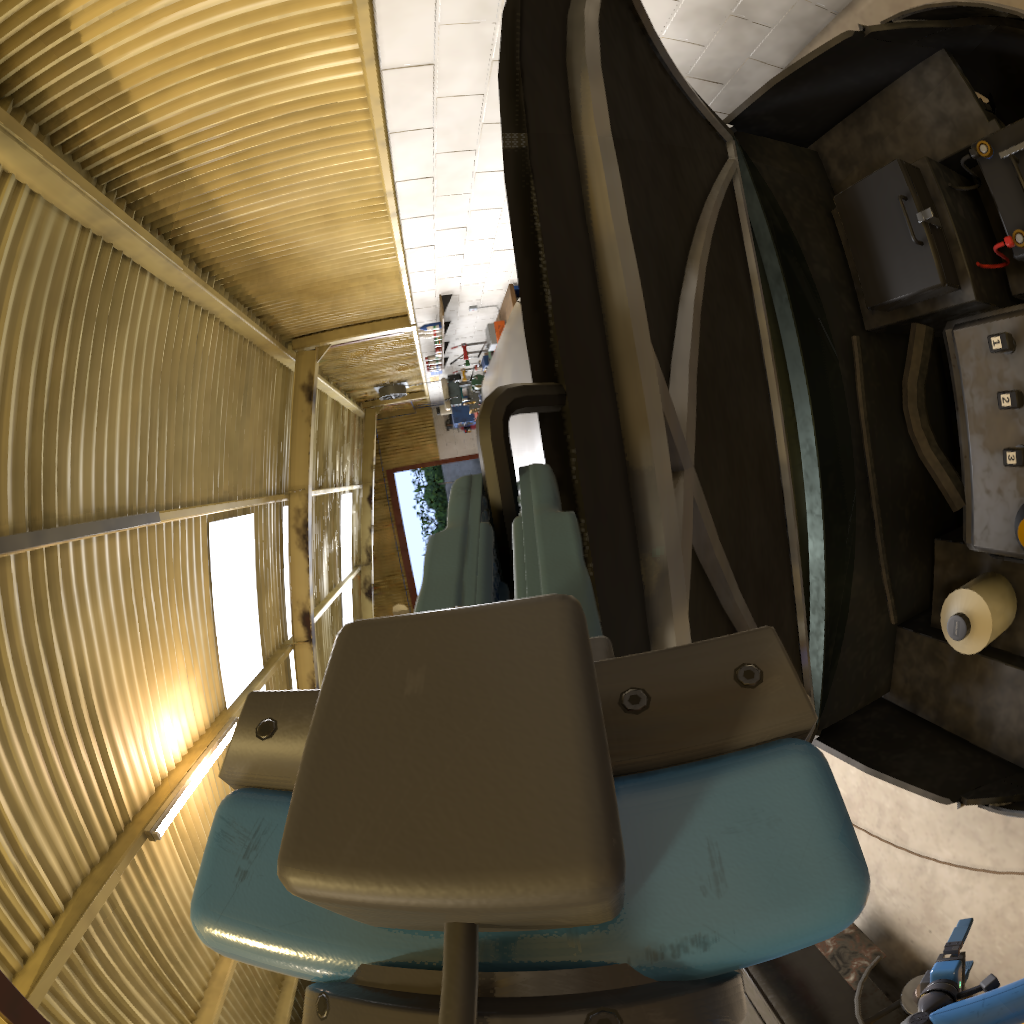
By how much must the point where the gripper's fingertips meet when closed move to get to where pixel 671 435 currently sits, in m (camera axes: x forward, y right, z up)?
(0.097, 0.089, 0.040)

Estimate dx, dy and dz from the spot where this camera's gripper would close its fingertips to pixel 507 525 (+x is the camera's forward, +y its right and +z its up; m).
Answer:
(-0.018, 0.000, -0.006)

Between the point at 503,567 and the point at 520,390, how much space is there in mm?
54

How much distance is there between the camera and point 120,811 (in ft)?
5.551

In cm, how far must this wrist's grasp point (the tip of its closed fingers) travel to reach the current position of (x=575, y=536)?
4.7

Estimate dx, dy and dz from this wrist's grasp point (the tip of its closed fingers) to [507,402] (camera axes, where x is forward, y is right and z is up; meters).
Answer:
(-0.018, 0.000, 0.030)

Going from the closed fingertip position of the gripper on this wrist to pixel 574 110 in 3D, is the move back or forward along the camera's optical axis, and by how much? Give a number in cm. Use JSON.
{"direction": "forward", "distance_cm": 4.4}

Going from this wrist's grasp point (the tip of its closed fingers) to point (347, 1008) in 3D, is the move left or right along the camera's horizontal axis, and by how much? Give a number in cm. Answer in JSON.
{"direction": "left", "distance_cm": 1.7}

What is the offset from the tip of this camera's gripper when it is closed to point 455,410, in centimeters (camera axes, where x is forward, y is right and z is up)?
(994.6, -120.4, 216.3)

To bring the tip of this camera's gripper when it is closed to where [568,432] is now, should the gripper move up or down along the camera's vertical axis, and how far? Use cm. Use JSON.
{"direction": "up", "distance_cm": 3.0}

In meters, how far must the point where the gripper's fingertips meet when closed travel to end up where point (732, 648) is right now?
0.100

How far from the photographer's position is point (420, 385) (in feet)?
29.529

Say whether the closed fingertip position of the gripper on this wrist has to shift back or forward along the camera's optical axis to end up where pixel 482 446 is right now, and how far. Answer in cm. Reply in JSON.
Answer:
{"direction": "back", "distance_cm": 1.9}

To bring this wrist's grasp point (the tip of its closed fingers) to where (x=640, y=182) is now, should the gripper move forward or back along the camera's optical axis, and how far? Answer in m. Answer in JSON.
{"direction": "forward", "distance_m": 0.190}

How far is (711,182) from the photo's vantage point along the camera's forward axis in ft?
2.127

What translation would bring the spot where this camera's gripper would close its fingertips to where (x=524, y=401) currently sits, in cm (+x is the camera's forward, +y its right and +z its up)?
(-1.3, 0.5, 3.2)

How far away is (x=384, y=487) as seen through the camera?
11.798m

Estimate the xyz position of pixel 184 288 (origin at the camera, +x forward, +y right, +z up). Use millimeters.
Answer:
(2414, -2140, 1461)
